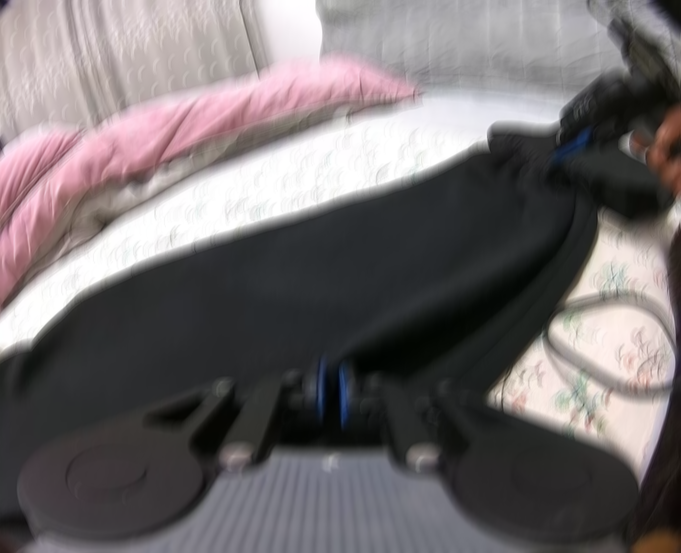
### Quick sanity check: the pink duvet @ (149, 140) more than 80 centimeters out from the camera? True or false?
false

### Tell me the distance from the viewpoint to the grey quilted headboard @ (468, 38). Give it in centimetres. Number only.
75.3

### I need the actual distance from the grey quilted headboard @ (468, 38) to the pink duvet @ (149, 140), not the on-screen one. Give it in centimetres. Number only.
107.0

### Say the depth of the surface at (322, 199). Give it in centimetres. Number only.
38.6

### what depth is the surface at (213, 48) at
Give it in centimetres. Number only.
166.2

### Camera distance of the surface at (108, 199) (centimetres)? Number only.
52.3

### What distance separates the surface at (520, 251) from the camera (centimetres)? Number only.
18.7

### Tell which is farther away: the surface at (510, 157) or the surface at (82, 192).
surface at (82, 192)

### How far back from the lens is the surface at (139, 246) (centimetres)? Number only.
39.8

